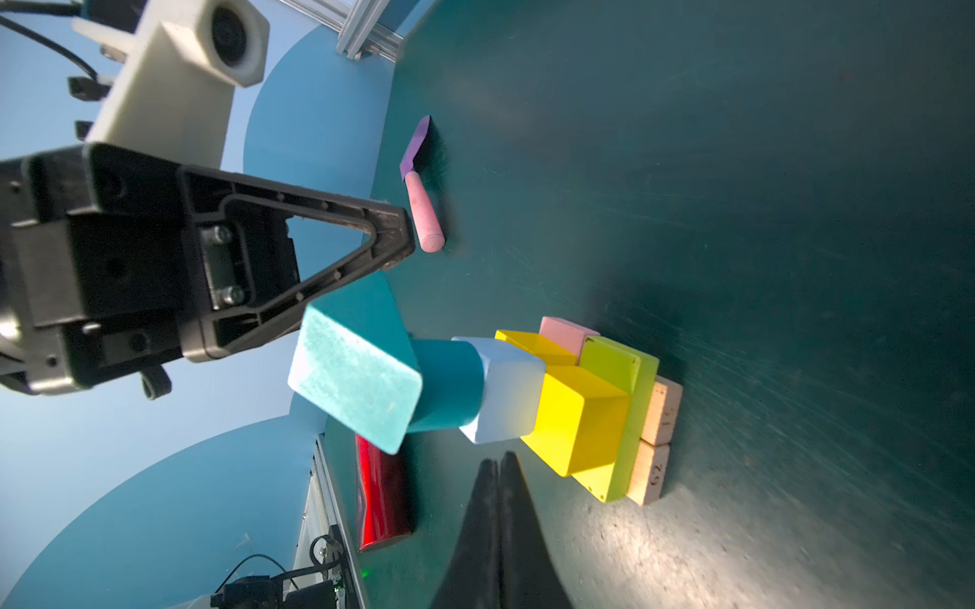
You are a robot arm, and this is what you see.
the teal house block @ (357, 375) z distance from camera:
94 mm
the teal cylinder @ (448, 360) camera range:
118 mm
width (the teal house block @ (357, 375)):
35 mm
